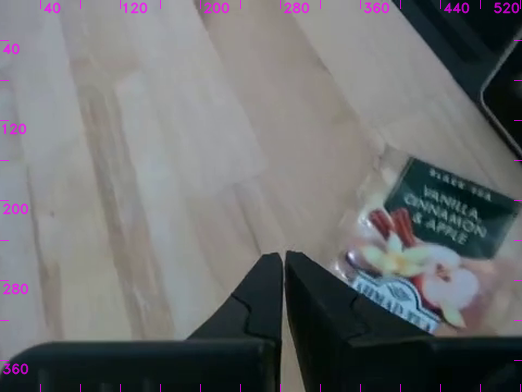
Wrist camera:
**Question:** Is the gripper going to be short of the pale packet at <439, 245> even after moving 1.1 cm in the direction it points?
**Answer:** yep

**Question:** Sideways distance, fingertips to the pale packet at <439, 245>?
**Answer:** 6.2 cm right

